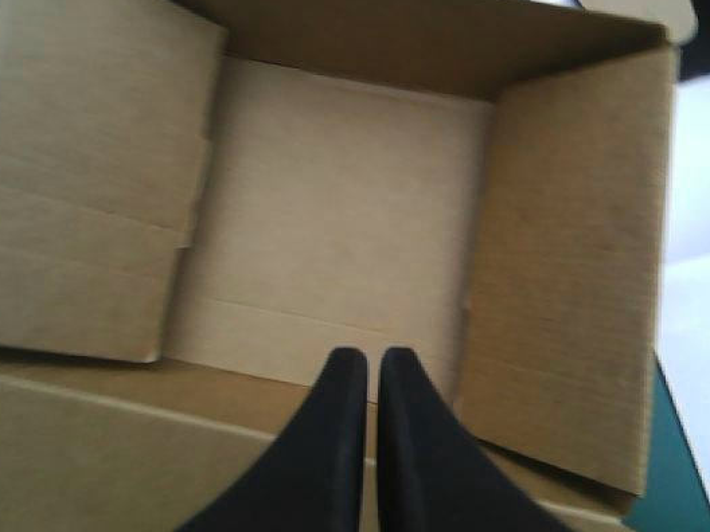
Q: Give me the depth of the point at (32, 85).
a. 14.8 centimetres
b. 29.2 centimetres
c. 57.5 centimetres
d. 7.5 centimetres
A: b. 29.2 centimetres
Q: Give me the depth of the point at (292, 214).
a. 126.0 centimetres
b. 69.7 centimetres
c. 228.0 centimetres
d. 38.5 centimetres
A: d. 38.5 centimetres
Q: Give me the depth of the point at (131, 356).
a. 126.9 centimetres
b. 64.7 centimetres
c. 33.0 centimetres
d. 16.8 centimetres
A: c. 33.0 centimetres
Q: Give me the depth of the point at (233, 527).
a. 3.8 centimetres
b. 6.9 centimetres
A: b. 6.9 centimetres
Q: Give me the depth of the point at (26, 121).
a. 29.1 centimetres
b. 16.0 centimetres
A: a. 29.1 centimetres
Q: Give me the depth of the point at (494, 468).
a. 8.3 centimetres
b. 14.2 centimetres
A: a. 8.3 centimetres
